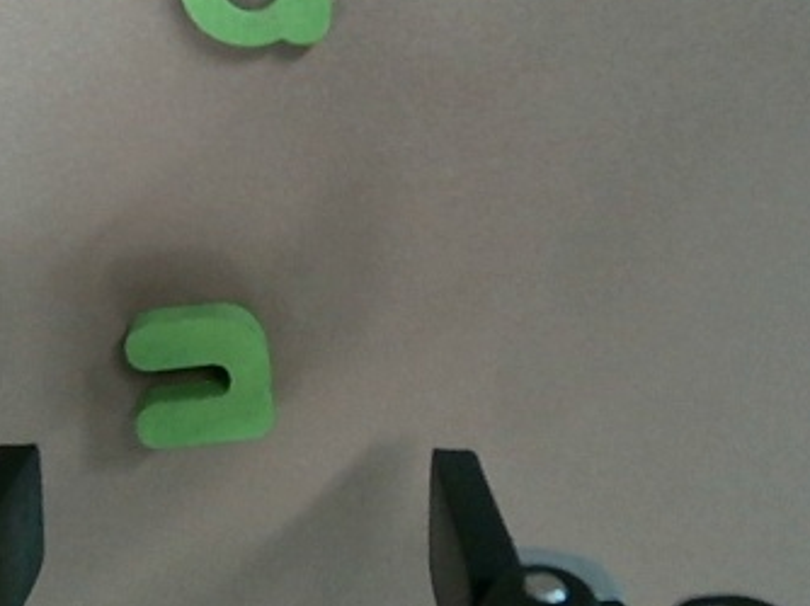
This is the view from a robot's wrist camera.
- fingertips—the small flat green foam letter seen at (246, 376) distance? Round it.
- 1 inch from the fingertips.
